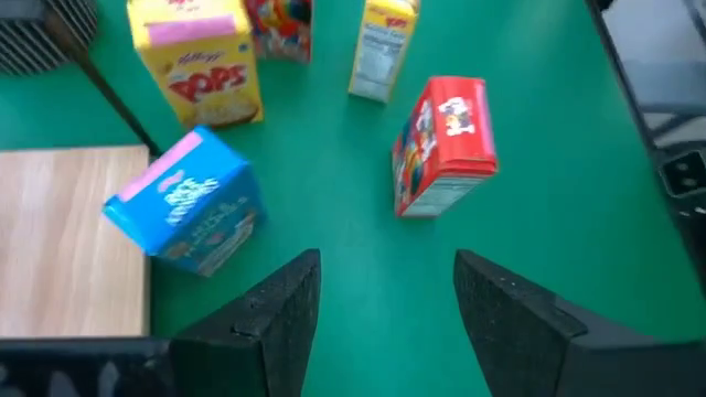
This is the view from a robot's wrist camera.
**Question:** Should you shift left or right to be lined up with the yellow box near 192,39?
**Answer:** left

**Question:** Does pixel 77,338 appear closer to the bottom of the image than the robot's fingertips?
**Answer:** yep

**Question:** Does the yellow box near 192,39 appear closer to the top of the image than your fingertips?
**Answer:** yep

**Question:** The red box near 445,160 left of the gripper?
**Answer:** nope

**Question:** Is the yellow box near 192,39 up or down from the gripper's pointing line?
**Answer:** up

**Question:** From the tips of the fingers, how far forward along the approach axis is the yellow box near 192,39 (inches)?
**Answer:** about 6.2 in

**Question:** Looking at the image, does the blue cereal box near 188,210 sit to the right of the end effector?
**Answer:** nope

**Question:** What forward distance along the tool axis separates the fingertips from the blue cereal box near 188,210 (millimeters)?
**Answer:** about 86 mm

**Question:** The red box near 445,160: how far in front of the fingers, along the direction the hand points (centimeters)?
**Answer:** about 13.3 cm

